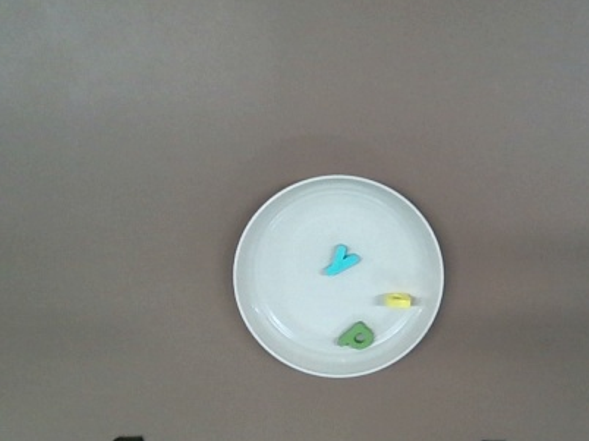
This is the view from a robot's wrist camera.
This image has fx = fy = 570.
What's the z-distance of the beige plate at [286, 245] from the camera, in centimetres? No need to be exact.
About 55 cm.
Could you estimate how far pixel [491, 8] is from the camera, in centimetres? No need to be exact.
About 50 cm.
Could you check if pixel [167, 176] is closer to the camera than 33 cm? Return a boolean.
False
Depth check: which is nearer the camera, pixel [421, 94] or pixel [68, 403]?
Pixel [421, 94].
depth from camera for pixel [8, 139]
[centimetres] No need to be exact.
About 57 cm.
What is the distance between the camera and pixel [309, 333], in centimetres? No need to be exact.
About 56 cm.
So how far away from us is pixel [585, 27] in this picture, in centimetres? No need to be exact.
About 49 cm.
